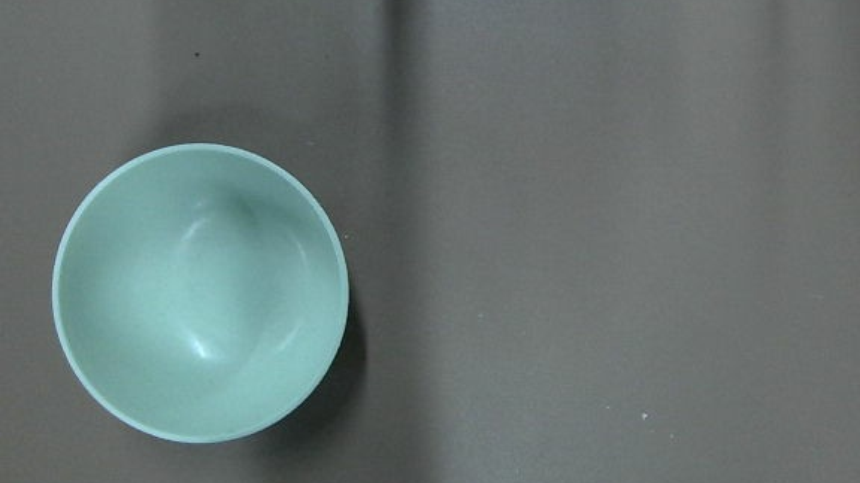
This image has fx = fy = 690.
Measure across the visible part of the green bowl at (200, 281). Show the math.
Actual span ≈ 13.6 cm
Edge pixels: (200, 143), (200, 442)
Span in the image = 442 − 143 = 299 px
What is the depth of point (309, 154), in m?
0.368
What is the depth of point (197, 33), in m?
0.368
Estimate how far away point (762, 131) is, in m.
0.362
